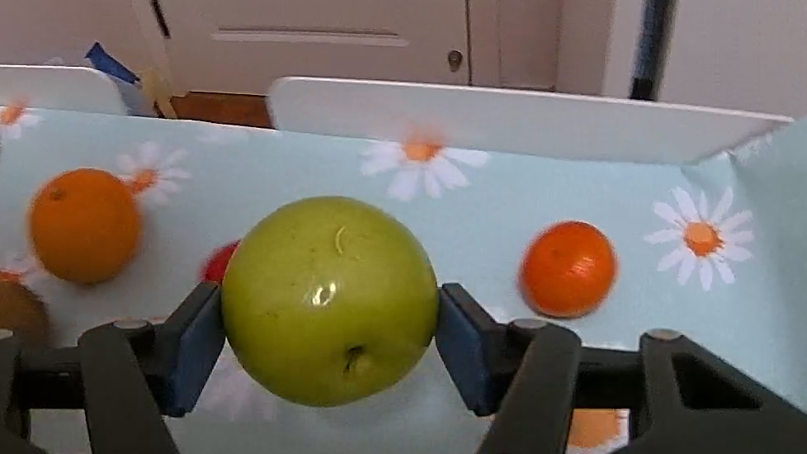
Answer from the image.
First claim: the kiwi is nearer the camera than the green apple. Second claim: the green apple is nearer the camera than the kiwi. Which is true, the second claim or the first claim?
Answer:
the second claim
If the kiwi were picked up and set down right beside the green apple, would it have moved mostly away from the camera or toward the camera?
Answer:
toward the camera
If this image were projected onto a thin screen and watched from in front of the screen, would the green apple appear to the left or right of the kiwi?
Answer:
right
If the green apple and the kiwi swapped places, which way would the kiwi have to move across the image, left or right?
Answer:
right
